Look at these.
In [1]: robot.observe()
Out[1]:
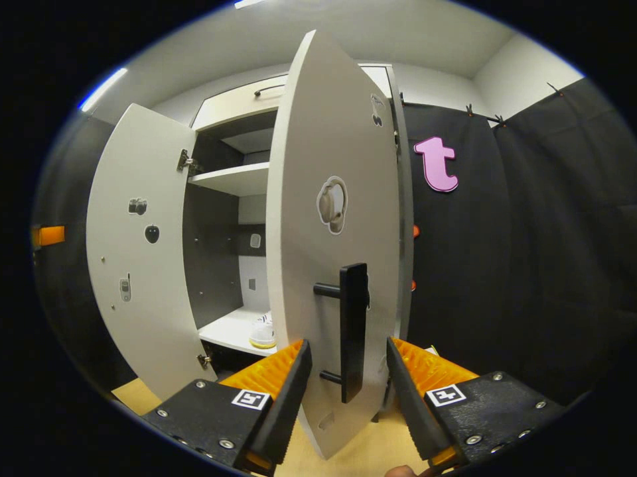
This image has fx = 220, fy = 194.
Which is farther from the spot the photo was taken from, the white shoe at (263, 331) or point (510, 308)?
Point (510, 308).
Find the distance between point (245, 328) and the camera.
Roughly 49.3 centimeters.
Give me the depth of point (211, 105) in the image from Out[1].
Roughly 41.2 centimeters.
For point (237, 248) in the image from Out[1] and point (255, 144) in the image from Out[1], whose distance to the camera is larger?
Point (237, 248) in the image from Out[1].
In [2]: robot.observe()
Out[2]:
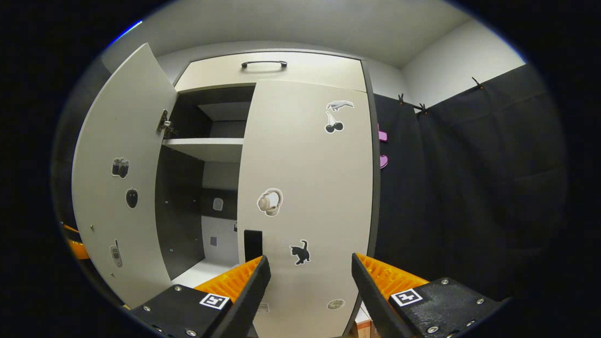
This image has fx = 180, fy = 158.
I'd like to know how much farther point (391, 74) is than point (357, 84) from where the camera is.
Roughly 82.6 centimeters.
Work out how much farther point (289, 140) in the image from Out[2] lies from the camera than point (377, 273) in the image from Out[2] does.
Roughly 18.9 centimeters.
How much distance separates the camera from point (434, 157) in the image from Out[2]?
Roughly 70.5 centimeters.
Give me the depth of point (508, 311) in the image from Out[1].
Roughly 55.8 centimeters.
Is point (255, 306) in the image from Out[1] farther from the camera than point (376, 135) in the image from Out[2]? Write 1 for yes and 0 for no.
1
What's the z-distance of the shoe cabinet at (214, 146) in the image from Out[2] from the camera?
Roughly 39.2 centimeters.
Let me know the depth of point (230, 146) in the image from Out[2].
Roughly 39.8 centimeters.
